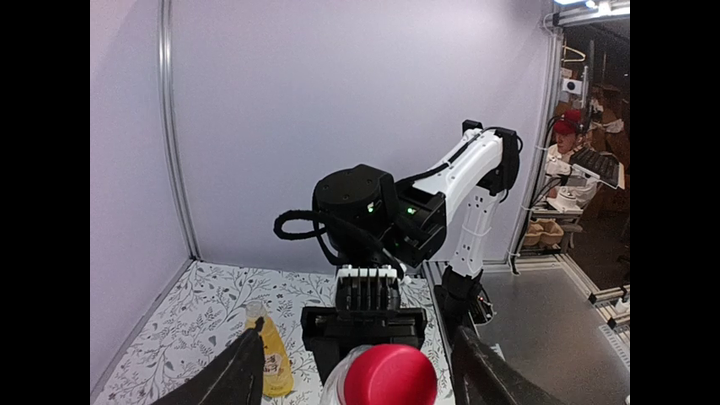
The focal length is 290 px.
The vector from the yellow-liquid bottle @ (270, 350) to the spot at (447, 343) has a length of 38.3 cm.
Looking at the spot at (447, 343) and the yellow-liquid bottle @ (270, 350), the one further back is the spot at (447, 343).
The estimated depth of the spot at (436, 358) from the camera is 52.3 cm.
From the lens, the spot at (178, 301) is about 61.9 cm away.
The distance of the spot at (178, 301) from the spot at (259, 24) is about 73.0 cm.
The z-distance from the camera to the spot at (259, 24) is 59.0 cm.
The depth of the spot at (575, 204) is 115.1 cm.
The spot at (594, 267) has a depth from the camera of 199.8 cm.
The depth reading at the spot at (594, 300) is 61.8 cm.
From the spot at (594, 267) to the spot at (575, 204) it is 152.9 cm.
